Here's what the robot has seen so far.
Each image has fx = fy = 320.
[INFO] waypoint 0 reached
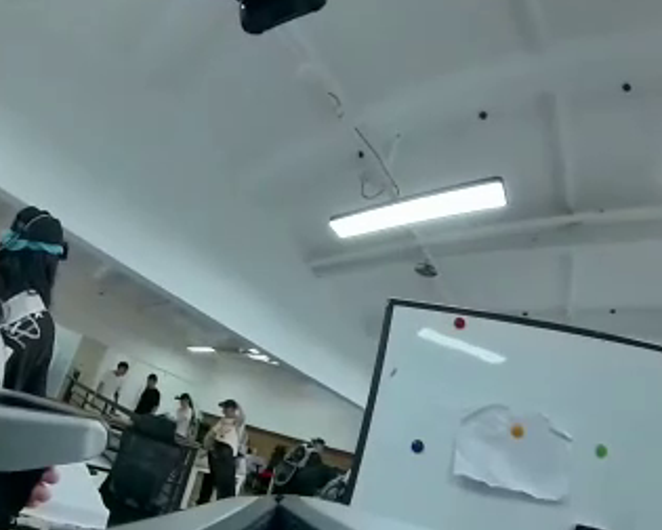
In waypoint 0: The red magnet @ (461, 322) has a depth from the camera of 87 centimetres.
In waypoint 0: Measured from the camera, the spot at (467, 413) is 72 centimetres away.
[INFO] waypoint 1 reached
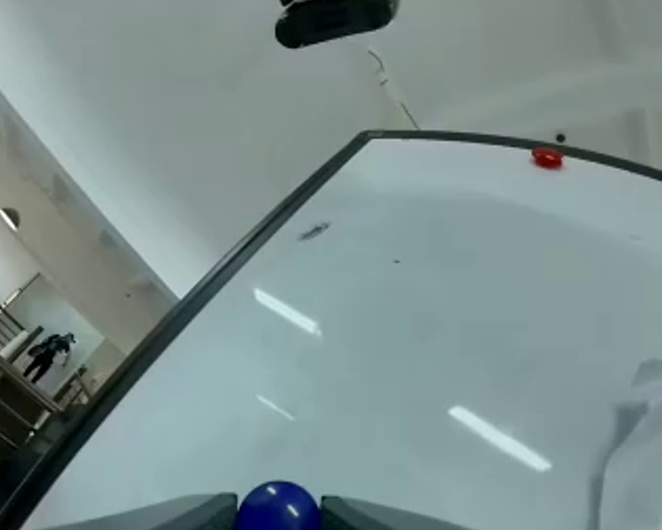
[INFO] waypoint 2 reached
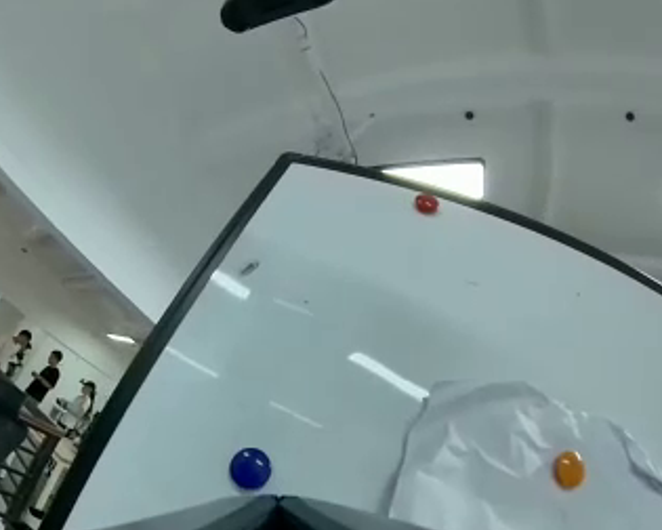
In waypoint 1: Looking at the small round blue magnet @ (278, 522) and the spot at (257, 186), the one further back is the spot at (257, 186).
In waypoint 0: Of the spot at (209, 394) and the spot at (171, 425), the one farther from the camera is the spot at (209, 394).
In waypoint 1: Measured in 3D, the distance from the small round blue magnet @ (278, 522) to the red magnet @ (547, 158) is 34 centimetres.
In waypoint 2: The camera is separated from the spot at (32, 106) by 177 centimetres.
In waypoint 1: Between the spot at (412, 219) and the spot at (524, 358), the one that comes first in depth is the spot at (524, 358).
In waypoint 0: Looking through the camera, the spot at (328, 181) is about 334 centimetres away.
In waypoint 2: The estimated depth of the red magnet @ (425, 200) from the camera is 40 centimetres.
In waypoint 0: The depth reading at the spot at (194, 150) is 307 centimetres.
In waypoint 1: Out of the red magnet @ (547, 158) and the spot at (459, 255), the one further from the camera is the red magnet @ (547, 158).
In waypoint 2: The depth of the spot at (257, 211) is 38 centimetres.
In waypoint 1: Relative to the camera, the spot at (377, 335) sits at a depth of 15 centimetres.
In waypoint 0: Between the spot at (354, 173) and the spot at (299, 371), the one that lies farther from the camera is the spot at (299, 371).
